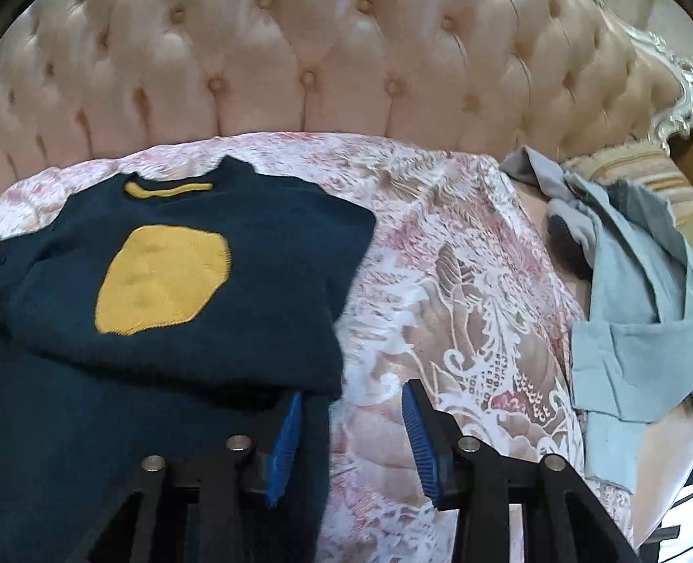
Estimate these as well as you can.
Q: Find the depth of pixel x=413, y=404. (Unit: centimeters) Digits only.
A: 9.7
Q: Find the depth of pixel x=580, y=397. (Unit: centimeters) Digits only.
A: 16.1
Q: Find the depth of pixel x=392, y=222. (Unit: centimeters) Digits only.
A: 23.6
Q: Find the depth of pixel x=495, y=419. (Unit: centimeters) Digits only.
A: 14.2
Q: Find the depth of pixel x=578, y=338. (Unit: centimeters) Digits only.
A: 19.5
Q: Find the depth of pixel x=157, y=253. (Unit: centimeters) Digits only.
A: 15.1
